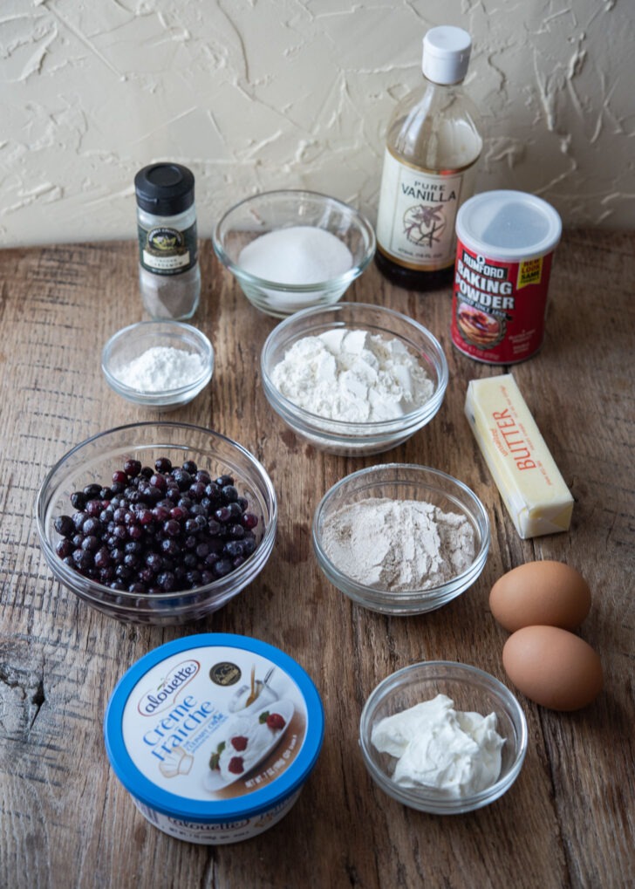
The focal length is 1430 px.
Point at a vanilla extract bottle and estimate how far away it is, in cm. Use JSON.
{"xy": [428, 168], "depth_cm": 97.8}
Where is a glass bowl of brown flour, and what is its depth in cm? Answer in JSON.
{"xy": [400, 538], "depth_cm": 85.9}
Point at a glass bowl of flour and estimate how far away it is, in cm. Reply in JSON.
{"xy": [353, 377], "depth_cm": 93.7}
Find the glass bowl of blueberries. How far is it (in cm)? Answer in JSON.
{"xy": [157, 522], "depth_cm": 82.4}
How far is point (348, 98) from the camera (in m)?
1.014
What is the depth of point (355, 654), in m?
0.838
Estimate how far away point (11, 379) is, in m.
0.976
